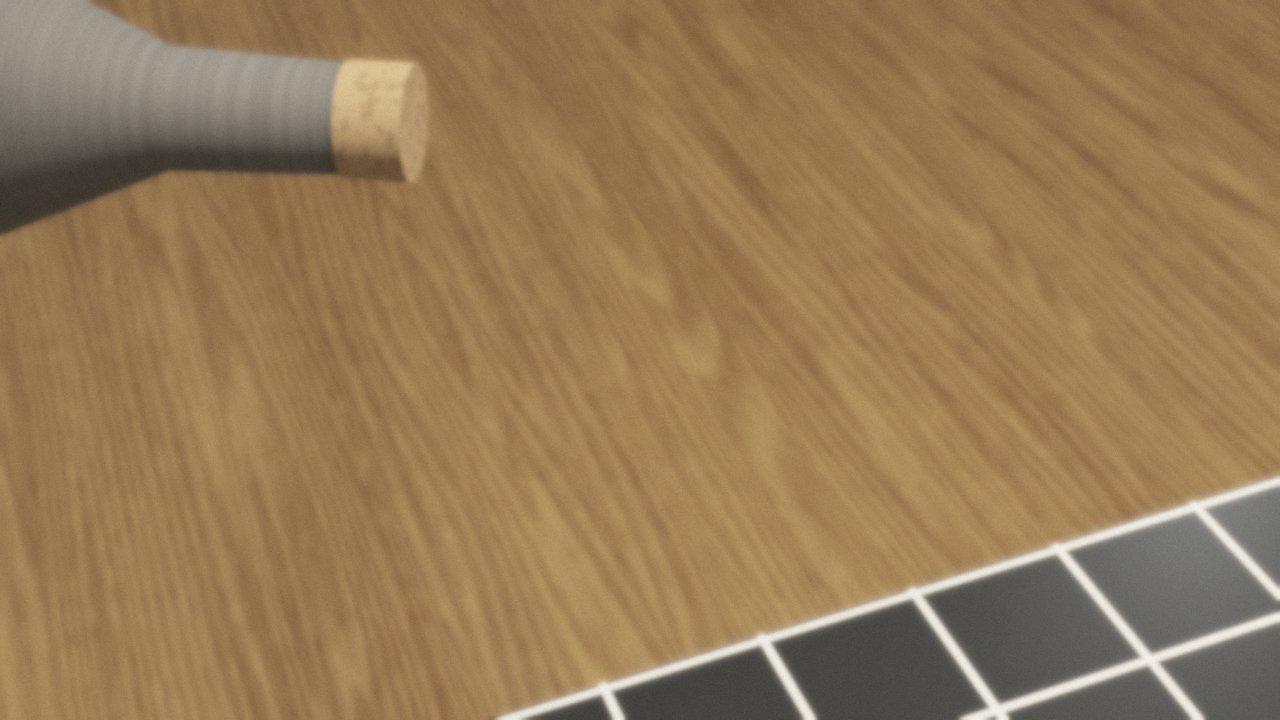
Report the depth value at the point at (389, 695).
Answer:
1.78 metres
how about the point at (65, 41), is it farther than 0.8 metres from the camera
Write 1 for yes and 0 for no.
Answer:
0
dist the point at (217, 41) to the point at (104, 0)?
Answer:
0.28 metres
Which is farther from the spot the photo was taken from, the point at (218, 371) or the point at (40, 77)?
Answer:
the point at (218, 371)
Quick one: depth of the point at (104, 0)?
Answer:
3.05 metres
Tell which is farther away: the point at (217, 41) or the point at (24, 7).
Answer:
the point at (217, 41)
